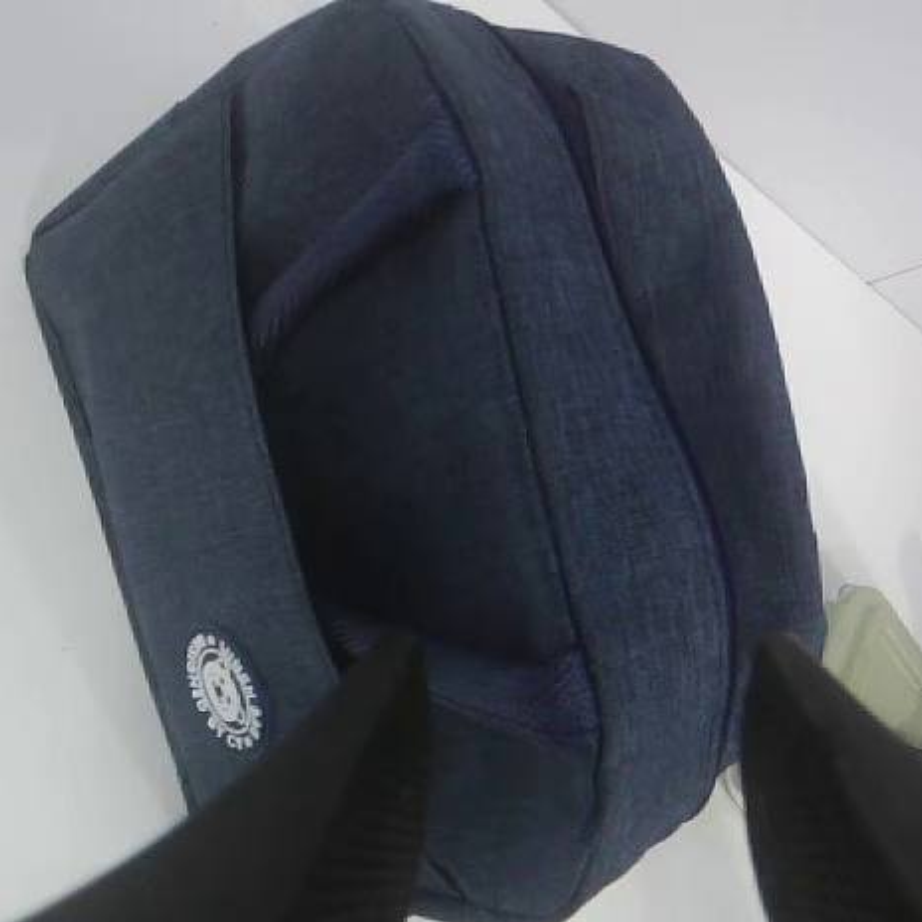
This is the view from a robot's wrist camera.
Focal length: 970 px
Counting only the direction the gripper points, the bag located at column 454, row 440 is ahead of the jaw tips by 9.0 centimeters.
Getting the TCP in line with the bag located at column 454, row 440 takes 2.7 centimeters to the left and 0.0 centimeters up.
